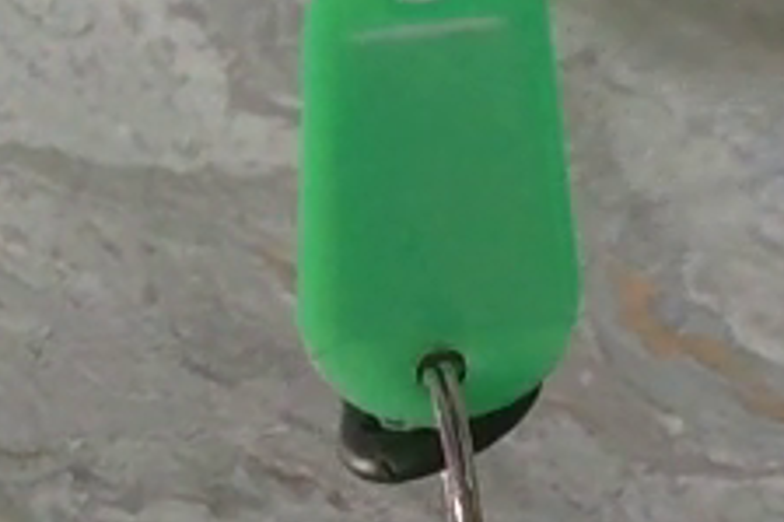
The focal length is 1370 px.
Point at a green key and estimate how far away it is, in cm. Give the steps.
Position in the image: (435, 180)
Edge pixels: (299, 201), (572, 201)
Apparent span = 572 − 299 = 273 px
Actual span ≈ 2.2 cm
Distance from the camera = focal length × actual span ÷ apparent span = 1370 × 2.2 ÷ 273 = 11.0 cm
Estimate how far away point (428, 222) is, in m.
0.106
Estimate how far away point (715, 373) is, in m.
0.143
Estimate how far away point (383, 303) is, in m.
0.102
